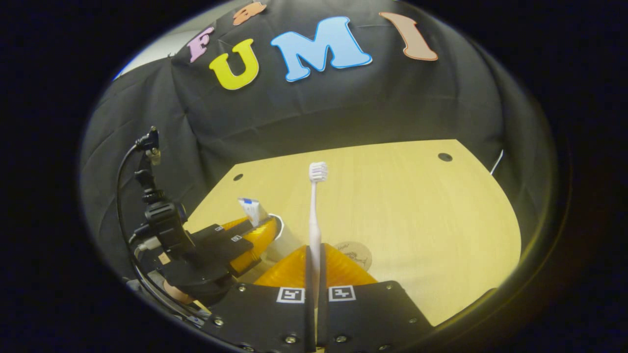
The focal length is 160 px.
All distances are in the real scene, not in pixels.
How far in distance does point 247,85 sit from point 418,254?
3.054 feet

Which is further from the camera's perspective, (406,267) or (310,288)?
(406,267)

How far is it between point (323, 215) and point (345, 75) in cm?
55.4

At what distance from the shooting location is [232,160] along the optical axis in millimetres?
963

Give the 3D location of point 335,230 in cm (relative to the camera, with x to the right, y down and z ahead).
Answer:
(4.3, 11.2, 30.0)

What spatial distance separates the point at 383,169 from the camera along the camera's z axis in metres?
0.441

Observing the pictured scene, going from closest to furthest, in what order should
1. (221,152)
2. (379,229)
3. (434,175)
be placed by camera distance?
(379,229)
(434,175)
(221,152)

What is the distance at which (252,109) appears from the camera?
2.228ft

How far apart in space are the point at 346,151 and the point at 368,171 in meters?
0.191

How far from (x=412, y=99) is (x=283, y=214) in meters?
0.621

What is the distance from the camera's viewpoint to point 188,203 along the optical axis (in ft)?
2.870

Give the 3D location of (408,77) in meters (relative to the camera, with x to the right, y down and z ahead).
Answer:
(0.338, -0.418, 0.368)

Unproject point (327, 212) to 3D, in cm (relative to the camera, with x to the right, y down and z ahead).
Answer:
(3.3, 8.0, 35.2)

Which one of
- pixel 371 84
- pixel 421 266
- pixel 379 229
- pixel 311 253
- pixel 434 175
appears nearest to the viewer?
pixel 311 253

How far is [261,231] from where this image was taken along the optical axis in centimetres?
19.9

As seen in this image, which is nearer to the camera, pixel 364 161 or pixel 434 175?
pixel 434 175

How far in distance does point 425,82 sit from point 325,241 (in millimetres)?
659

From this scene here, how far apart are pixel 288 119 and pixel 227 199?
1.551 feet

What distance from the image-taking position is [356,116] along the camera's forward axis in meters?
0.563

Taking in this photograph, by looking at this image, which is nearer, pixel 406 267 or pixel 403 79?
pixel 406 267

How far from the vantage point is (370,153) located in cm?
54.6

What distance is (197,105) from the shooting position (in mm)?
732

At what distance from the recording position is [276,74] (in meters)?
0.527
